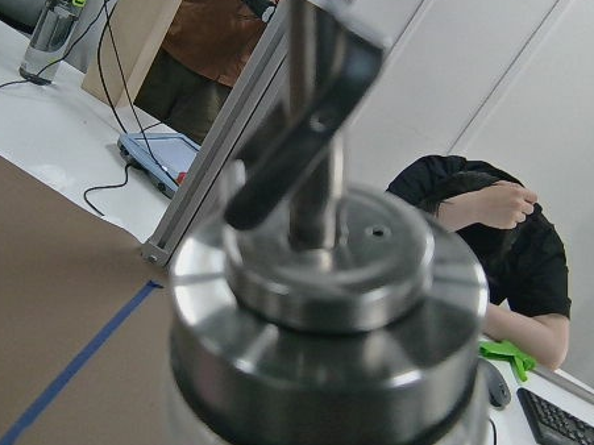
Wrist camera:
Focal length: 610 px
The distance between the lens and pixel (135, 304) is 0.63 metres.
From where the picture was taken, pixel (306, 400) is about 0.15 metres away.
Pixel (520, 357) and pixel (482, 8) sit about 1.50 metres from each other.
